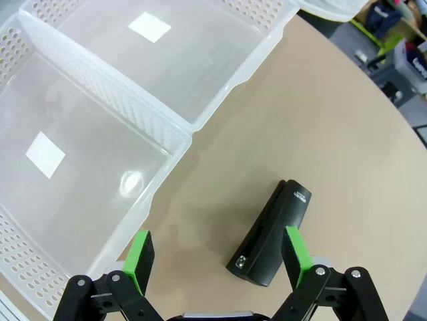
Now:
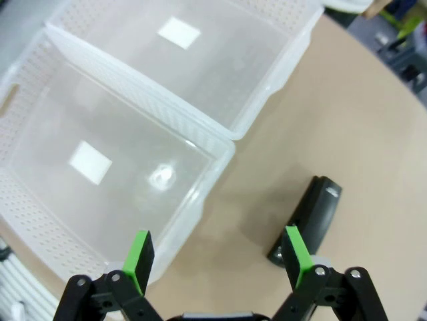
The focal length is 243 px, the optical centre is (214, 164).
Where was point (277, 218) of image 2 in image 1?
[239, 224]
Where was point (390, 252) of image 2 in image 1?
[365, 265]
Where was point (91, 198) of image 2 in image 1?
[44, 192]
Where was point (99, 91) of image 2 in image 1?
[62, 81]
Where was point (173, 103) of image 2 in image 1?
[129, 90]
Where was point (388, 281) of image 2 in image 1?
hidden
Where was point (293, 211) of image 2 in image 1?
[258, 217]
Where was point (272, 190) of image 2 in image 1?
[235, 193]
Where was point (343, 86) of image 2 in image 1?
[316, 89]
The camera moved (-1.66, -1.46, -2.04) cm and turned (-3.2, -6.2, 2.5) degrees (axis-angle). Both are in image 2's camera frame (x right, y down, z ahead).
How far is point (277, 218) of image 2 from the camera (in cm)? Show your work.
In image 1: (239, 224)
Lens distortion: small
Corrected for the turn = (239, 224) rotated by (3.2, 6.2, -2.5) degrees = (268, 209)
Parallax in x = 268 − 277 = -9 px, too small to triangulate
Depth ≈ 28.3 cm
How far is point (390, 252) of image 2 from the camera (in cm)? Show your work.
In image 1: (365, 265)
Lens distortion: too large to triangulate
Depth ≈ 28.4 cm
